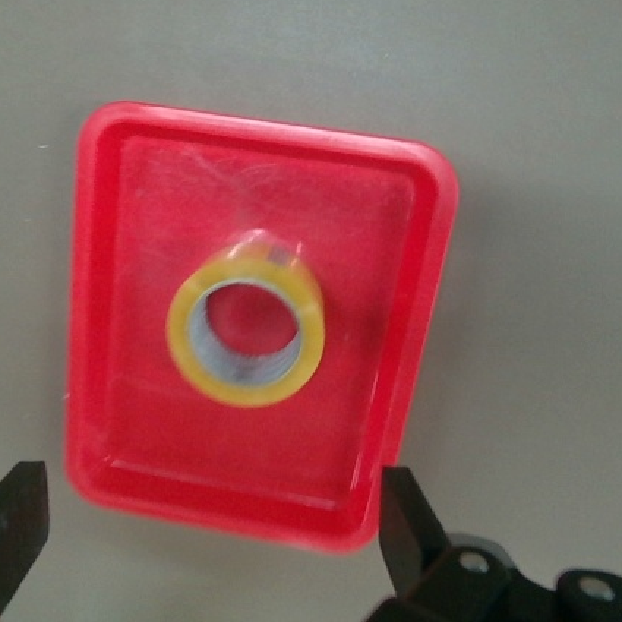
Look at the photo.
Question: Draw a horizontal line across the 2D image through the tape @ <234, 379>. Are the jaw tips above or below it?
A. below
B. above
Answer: A

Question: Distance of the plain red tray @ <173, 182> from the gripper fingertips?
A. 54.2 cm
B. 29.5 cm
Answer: B

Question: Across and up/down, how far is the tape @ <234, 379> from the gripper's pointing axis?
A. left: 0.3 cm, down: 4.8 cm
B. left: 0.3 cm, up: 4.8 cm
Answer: A

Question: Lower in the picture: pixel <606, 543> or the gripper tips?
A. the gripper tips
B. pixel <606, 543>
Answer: B

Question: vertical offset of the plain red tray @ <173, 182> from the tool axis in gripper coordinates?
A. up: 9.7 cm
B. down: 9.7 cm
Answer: A

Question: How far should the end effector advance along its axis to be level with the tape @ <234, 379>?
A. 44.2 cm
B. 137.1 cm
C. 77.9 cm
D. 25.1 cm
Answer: D

